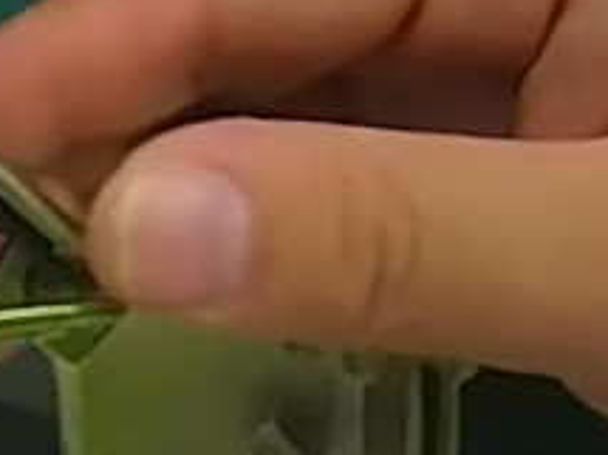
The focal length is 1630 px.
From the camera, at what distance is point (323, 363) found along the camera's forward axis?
7.15 inches

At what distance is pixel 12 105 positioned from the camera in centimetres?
16.1

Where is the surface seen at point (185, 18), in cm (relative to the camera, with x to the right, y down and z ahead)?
(-1.2, -2.0, 15.7)

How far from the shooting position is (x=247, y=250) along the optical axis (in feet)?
0.479

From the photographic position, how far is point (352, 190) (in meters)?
0.147

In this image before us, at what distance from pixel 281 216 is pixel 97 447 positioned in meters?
0.045

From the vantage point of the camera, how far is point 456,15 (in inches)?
6.18

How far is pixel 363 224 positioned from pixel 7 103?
3.9cm

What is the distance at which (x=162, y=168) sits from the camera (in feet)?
0.472

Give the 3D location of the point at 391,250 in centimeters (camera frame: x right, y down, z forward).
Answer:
(0.8, 0.2, 14.7)

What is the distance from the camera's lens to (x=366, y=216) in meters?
0.147

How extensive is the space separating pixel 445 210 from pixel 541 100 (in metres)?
0.020

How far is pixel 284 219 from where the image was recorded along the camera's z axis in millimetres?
146

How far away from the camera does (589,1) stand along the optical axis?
0.505 ft

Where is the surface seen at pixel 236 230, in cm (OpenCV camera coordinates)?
(-0.6, 0.0, 14.5)

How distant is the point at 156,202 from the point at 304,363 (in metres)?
0.046
